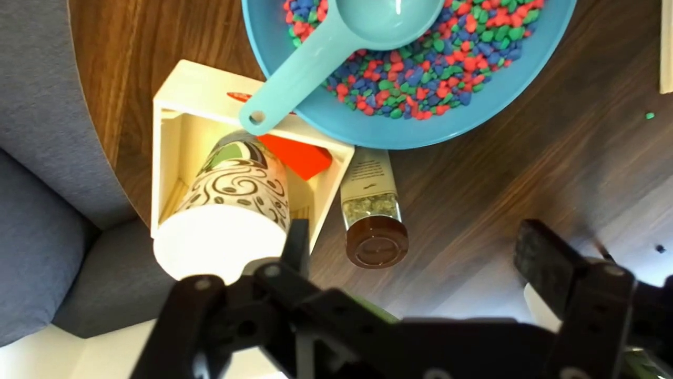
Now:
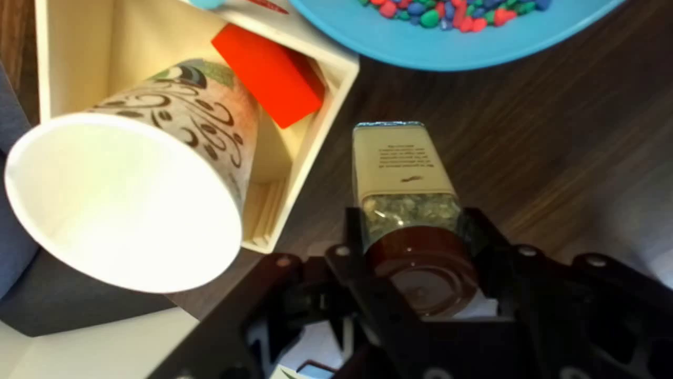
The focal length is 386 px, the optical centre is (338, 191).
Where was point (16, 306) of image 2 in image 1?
[70, 312]
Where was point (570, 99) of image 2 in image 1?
[507, 133]
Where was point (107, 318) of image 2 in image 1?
[150, 315]
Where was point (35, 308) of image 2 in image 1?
[87, 313]
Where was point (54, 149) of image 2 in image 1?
[185, 229]
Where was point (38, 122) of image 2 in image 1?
[129, 187]
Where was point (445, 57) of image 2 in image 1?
[407, 140]
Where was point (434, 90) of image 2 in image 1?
hidden
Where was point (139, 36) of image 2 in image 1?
[200, 127]
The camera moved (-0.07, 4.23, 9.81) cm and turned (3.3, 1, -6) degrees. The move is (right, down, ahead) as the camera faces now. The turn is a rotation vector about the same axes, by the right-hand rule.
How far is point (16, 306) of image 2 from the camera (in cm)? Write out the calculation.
In image 1: (70, 312)
Lens distortion: small
Without the rotation = (70, 312) rotated by (-3.3, -1, 6) degrees = (42, 308)
Shift in x = 42 - 16 = 26 px
Pixels from centre = 42 - 338 = -296 px
Depth = (focal length · move right - pixels from centre · move ahead) / shift = (386 · (-0.07) - (-296) · 9.81) / 26 = (-27.02 - (-2903.76)) / 26 = 2876.74 / 26 = 110.6 cm
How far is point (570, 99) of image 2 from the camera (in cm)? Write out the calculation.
In image 1: (507, 133)
Lens distortion: small
Without the rotation = (507, 133) rotated by (-3.3, -1, 6) degrees = (502, 173)
Shift in y = 173 - 99 = 74 px
Pixels from centre = 173 - 191 = -18 px
Depth = (focal length · move down - pixels from centre · move ahead) / shift = (386 · 4.23 - (-18) · 9.81) / 74 = (1632.78 - (-176.58)) / 74 = 1809.36 / 74 = 24.5 cm
